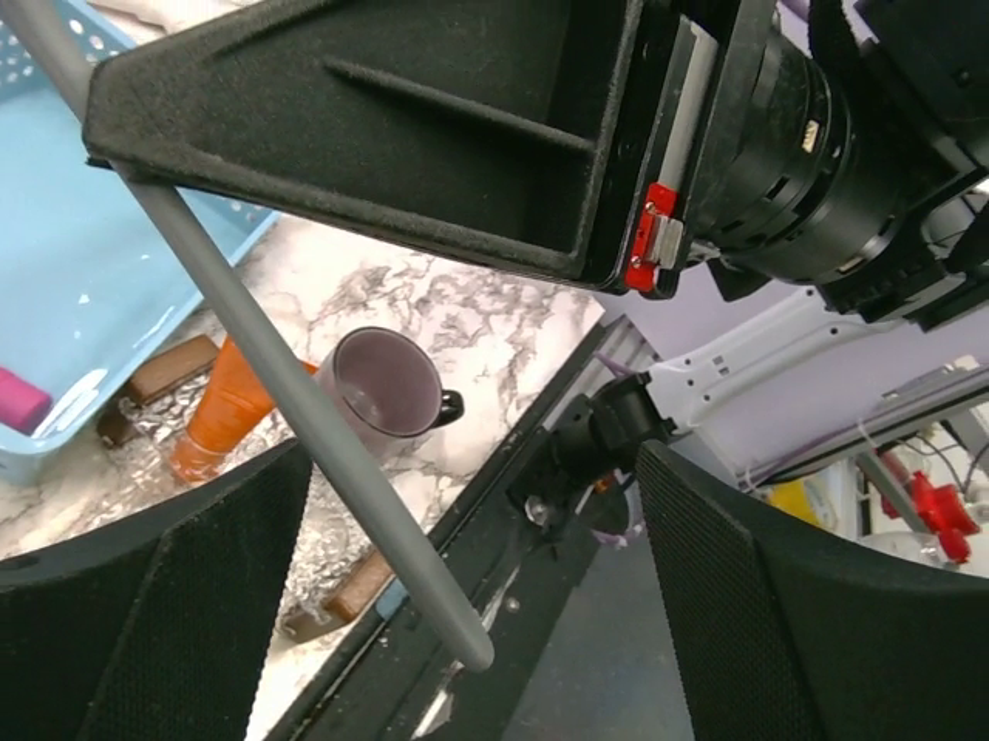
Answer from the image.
Scanning the photo from its right edge to its left, does the centre come after or before the thin grey stick at pixel (56, 53)?
Answer:
before
Suppose a robot drags the thin grey stick at pixel (56, 53) a little to the left. Relative to the image, is that away from the centre or toward the centre?
Answer:
away from the centre
The tray at pixel (98, 292) lands on which side, right or left, if the image is flipped top-to-bottom?
Answer:
left
